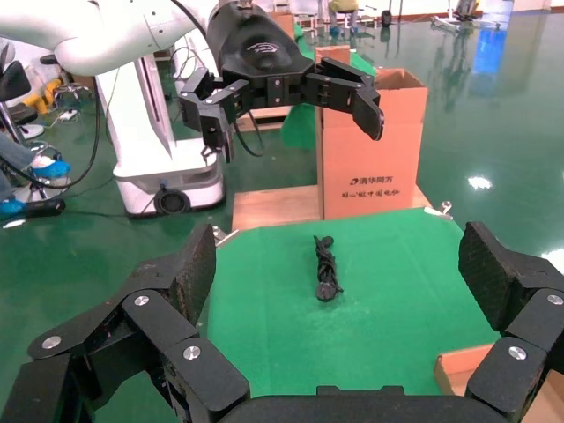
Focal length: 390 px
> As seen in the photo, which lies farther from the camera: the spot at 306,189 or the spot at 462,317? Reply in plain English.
Comparing the spot at 462,317 and the spot at 306,189, the more distant object is the spot at 306,189.
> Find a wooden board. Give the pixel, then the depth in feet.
278,209, 7ft
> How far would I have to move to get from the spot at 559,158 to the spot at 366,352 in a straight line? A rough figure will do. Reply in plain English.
Taking depth into account, the spot at 559,158 and the spot at 366,352 are 8ft apart.
